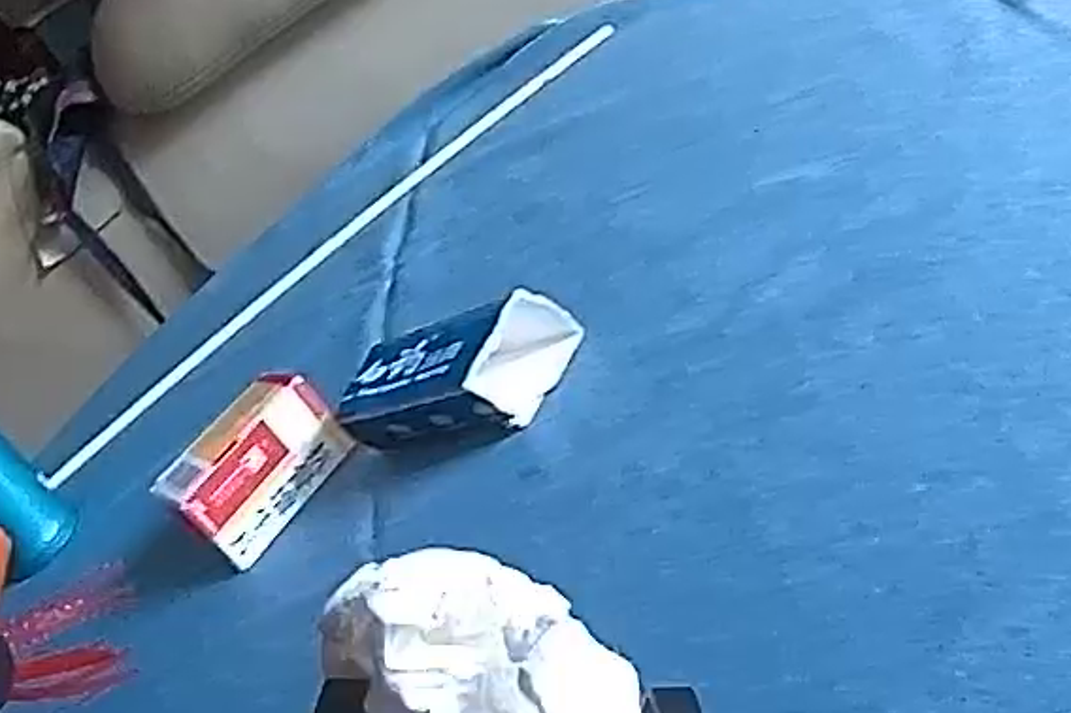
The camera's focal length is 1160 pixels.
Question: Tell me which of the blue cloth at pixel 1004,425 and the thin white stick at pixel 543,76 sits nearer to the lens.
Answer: the blue cloth

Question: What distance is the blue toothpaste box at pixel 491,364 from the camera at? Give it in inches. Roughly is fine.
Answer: approximately 18 in

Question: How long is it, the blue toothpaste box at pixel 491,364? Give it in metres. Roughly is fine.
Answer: approximately 0.11 m

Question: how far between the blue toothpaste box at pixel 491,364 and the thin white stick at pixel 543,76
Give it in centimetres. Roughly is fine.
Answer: approximately 43 cm

